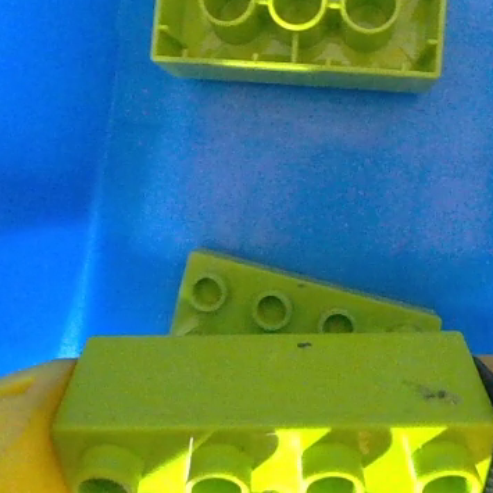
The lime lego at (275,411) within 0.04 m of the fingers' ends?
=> Yes.
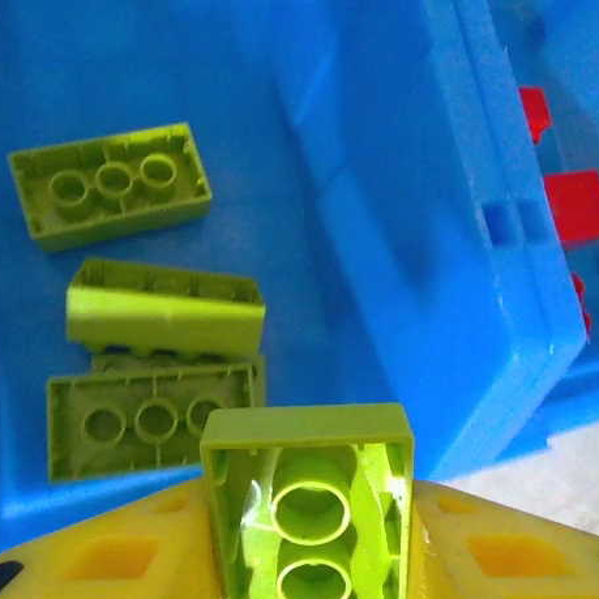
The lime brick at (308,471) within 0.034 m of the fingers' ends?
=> Yes.
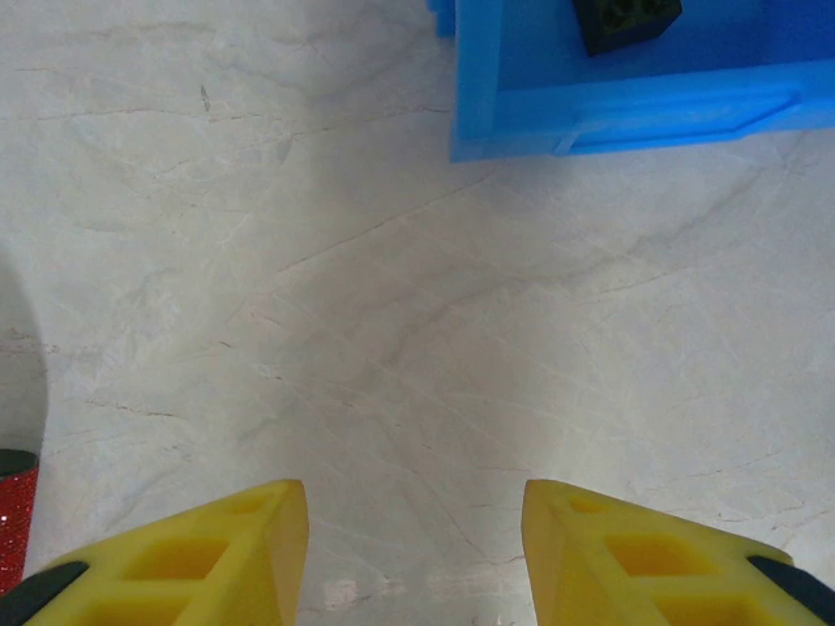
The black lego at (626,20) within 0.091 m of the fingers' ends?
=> No.
